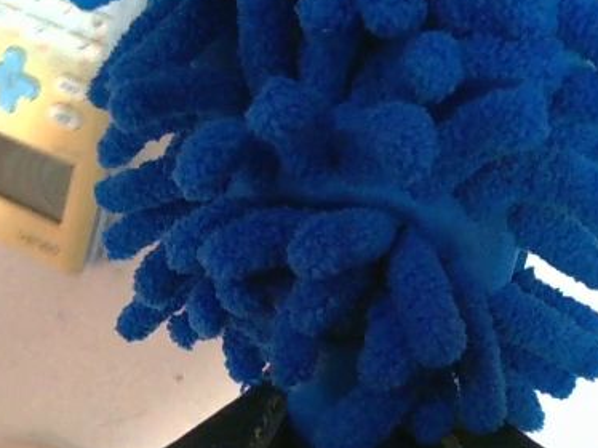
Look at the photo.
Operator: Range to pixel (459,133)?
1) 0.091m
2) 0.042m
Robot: 1
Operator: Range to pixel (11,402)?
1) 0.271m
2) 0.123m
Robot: 1
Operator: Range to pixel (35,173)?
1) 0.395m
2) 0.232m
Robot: 2
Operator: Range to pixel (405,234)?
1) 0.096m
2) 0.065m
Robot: 1
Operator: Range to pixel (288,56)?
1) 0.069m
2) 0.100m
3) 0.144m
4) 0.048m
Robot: 2
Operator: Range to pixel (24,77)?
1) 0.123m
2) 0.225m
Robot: 2
